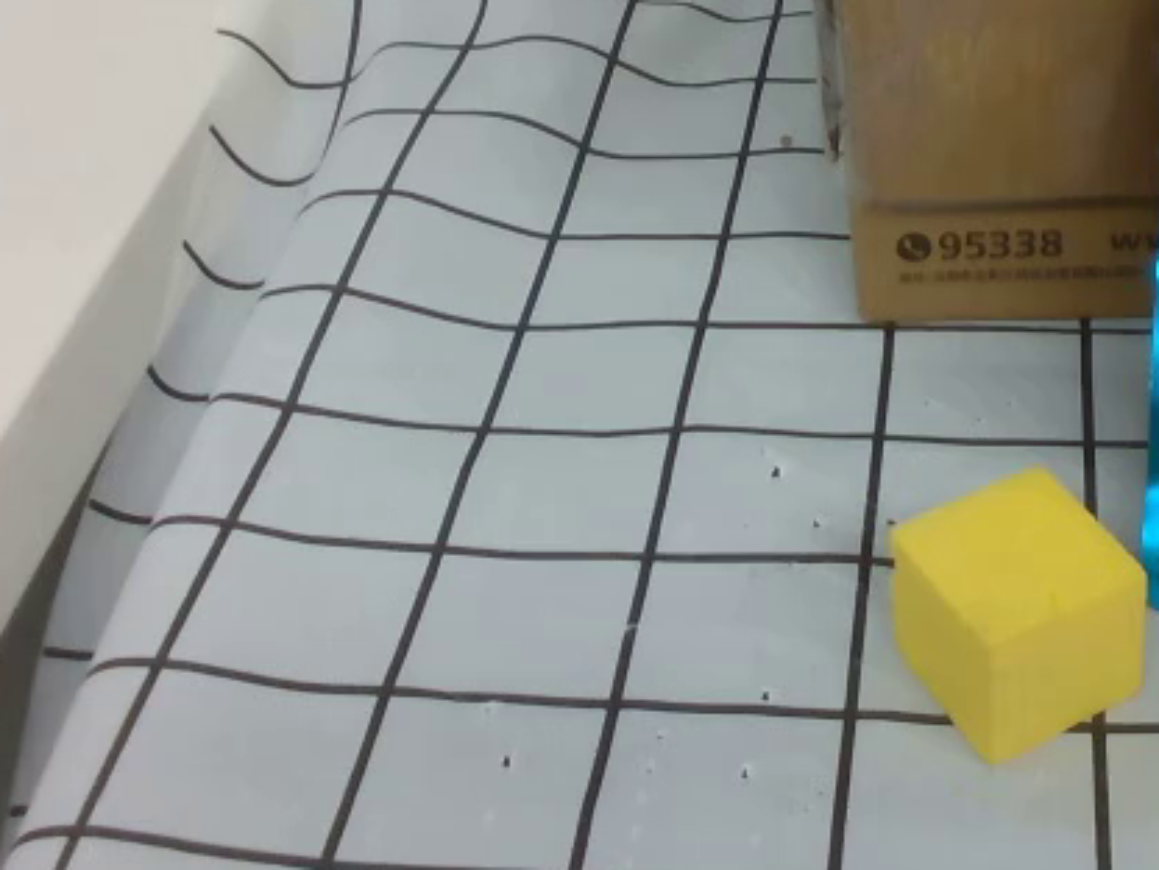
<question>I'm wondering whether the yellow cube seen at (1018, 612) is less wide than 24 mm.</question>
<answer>no</answer>
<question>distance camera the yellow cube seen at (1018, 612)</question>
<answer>around 323 mm</answer>
